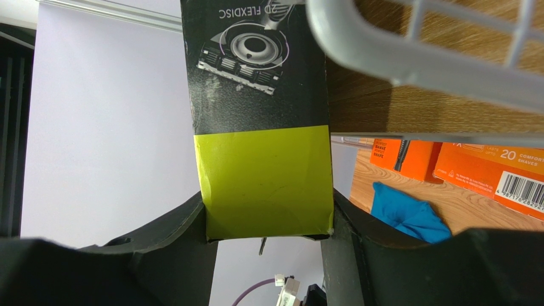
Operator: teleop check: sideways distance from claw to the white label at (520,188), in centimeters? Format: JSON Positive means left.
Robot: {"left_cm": -17.2}
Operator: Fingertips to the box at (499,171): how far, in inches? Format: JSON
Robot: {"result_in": 7.0}
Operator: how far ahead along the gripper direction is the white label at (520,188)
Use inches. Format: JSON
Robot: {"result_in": 0.7}
